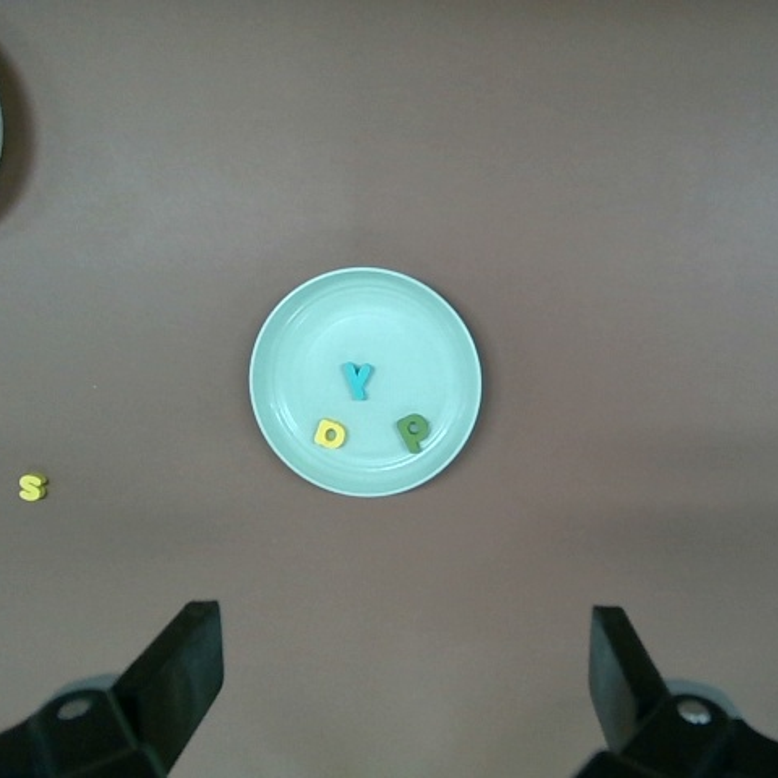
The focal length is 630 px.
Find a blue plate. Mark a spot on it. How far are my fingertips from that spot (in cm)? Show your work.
Where the fingertips would meet: pixel (411, 619), depth ≈ 16.4 cm
Blue plate: pixel (363, 430), depth ≈ 56.7 cm
Forward = object depth - fingertip depth = 56.7 - 16.4 = 40.3 cm
Right of the fingertips ≈ -7.0 cm
Down from the fingertips ≈ -2.5 cm
Total distance = √(forward² + right² + down²) = √(40.3² + (-7.0)² + (-2.5)²) = 41.0 cm
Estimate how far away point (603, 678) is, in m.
0.13
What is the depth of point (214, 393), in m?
0.57
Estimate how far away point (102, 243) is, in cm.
54.9
